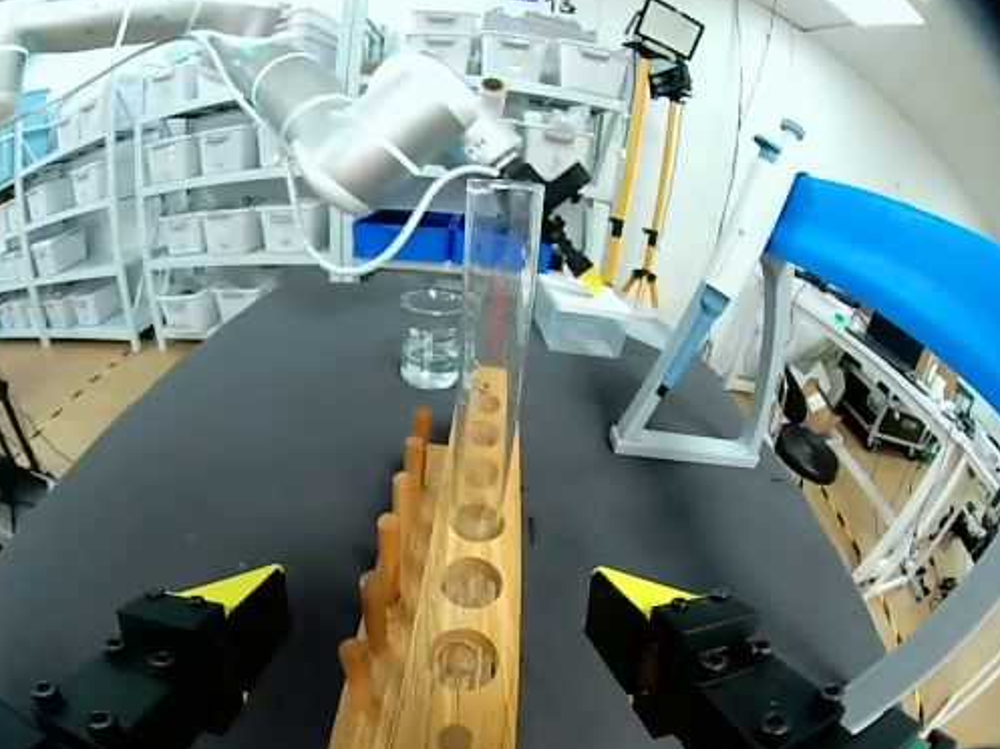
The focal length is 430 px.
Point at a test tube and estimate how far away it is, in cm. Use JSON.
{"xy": [502, 234], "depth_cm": 9.9}
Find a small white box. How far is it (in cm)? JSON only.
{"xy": [234, 230], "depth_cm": 169.4}
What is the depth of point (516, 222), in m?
0.10
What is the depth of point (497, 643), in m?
0.12
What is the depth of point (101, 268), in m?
1.86
